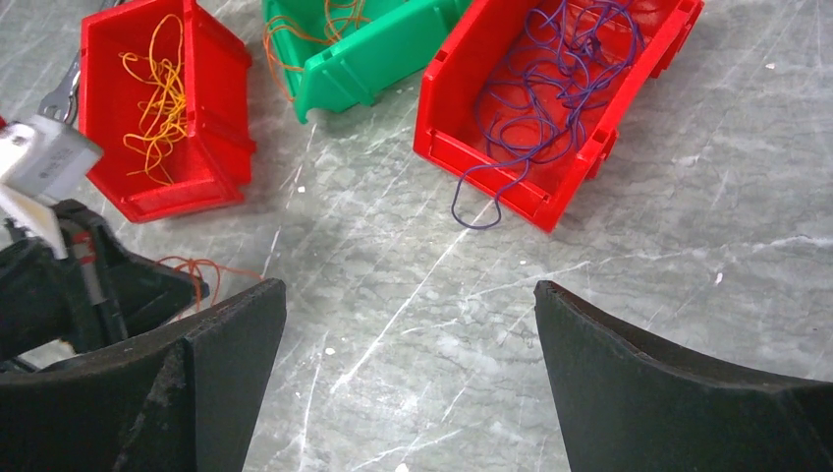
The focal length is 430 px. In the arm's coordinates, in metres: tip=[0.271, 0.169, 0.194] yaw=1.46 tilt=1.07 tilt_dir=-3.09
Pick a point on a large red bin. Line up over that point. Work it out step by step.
Large red bin: pixel (209, 161)
Going straight down, the gripper lands at: (487, 299)
Offset right in the image ≈ -0.204 m
Offset up in the image ≈ 0.105 m
Image right, in the arm's axes = (cos(yaw), sin(yaw)) = (cos(1.46), sin(1.46)) = (0.111, 0.994)
Image up, in the arm's axes = (-sin(yaw), cos(yaw)) = (-0.994, 0.111)
Move = offset right × image right + offset up × image up = -0.204 × (0.111, 0.994) + 0.105 × (-0.994, 0.111) = (-0.127, -0.191) m
New position = tip + move = (0.271, 0.169) + (-0.127, -0.191) = (0.144, -0.022) m
Distance to move = √((-0.127)² + (-0.191)²) = 0.229 m
Lined up to begin with (within 0.02 m)? 0.229 ≥ 0.02, so no
